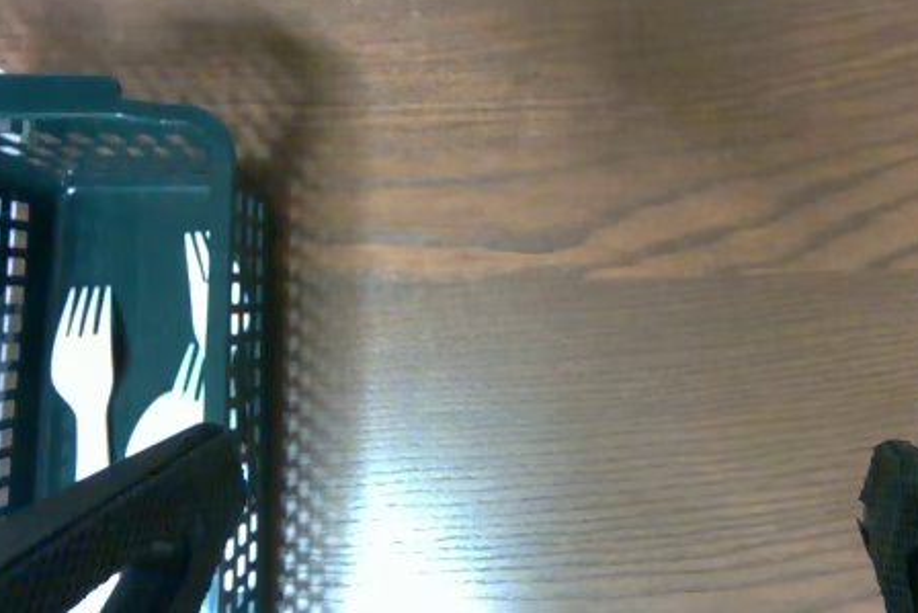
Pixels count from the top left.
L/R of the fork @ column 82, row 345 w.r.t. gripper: Left
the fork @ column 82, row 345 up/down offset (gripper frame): 9.6 cm down
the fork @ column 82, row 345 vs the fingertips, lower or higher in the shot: Higher
